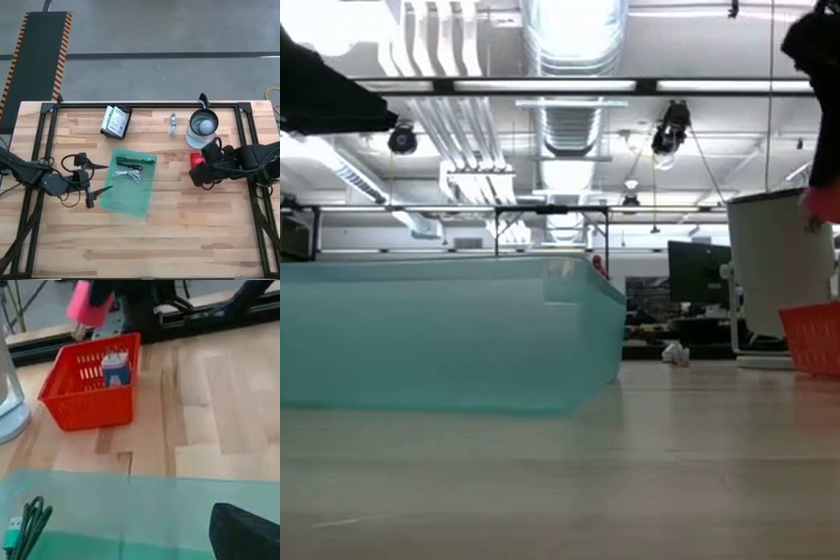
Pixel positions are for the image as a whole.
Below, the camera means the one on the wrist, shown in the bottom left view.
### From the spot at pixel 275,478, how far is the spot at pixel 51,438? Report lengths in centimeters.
Roughly 25.1 cm in a straight line.

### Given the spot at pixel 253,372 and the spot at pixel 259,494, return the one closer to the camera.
The closer one is the spot at pixel 259,494.

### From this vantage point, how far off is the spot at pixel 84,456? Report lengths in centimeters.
It's about 43.7 cm away.

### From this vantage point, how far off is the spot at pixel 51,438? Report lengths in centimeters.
About 47.9 cm from the camera.

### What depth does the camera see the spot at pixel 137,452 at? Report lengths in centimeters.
The spot at pixel 137,452 sits about 42.7 cm away.

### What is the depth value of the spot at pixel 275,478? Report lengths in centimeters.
36.8 cm from the camera.

